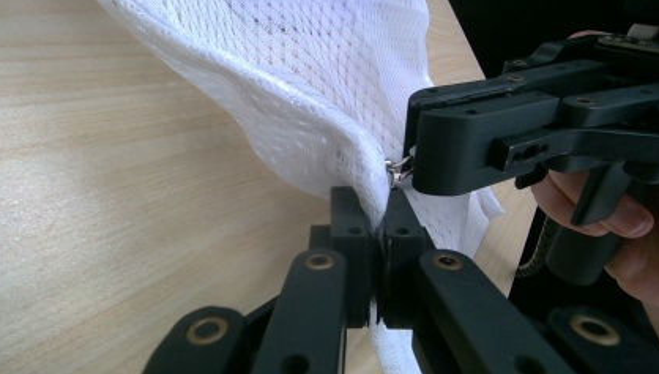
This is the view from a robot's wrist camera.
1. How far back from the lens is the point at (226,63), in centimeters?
about 9.4 cm
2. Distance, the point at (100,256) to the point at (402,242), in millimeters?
about 83 mm
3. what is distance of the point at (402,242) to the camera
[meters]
about 0.076 m
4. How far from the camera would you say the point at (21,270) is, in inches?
about 3.3 in
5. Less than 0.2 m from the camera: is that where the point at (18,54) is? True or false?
true
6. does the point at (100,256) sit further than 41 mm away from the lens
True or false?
true
